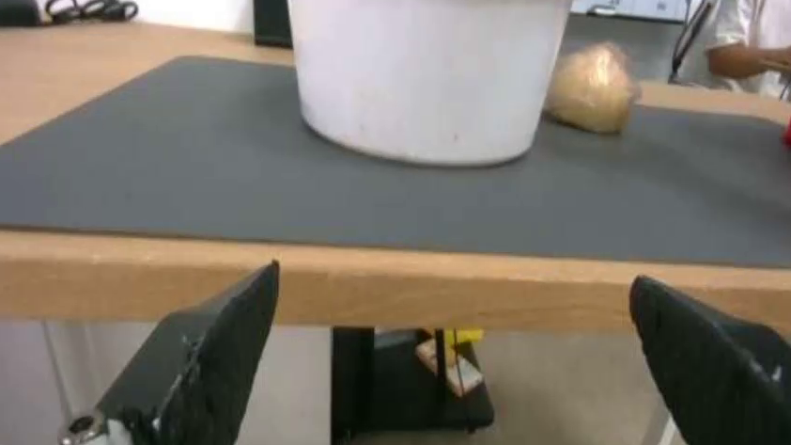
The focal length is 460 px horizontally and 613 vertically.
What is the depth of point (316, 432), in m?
1.110
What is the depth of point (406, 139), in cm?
31.4
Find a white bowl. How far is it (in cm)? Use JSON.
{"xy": [426, 57], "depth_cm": 28.7}
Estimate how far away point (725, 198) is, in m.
0.356
